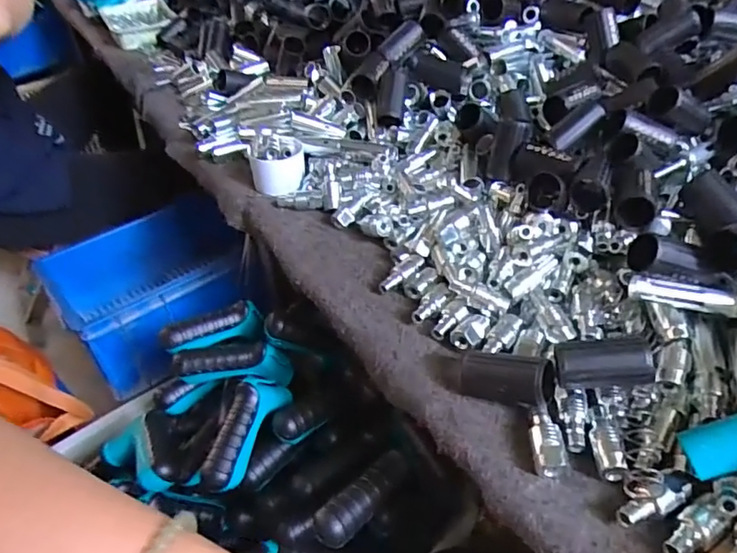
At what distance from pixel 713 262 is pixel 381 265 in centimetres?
28.4

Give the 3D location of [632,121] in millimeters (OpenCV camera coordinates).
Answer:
(249, -146, 517)

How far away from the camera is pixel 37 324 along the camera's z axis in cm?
136.4

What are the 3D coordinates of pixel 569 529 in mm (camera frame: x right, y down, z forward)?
(126, 159, 345)

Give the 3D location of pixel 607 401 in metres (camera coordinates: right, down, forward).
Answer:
(0.176, 0.092, 0.402)

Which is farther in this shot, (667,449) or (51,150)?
(51,150)

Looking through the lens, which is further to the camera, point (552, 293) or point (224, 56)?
point (224, 56)

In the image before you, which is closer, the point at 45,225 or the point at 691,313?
the point at 691,313

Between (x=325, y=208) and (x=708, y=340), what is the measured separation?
0.39 m

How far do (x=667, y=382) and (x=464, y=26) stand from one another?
1.625ft

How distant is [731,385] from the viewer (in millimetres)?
385

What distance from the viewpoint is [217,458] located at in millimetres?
541

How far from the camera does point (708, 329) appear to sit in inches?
16.46

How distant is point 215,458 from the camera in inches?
21.34

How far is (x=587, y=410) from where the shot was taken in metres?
0.40

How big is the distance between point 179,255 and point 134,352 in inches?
14.22

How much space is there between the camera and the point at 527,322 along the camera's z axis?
1.535 ft

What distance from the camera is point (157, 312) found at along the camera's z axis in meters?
0.79

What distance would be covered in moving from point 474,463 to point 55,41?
155.7 centimetres

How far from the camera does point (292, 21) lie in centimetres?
79.9

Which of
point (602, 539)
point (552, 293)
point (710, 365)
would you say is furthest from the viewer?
point (552, 293)

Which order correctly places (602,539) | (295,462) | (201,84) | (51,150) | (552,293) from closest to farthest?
(602,539) < (552,293) < (295,462) < (201,84) < (51,150)

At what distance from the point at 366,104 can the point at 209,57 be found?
1.195 feet
